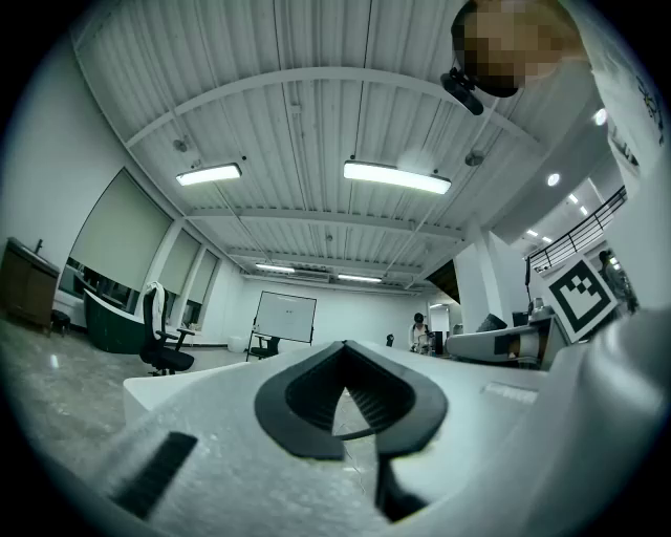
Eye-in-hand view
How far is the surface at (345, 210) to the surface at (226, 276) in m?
4.27 meters
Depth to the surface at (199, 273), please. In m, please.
3.40 meters
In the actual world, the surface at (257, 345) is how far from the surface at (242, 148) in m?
4.84 meters
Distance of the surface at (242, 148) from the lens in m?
1.53 meters
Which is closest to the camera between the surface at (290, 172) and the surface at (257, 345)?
the surface at (290, 172)
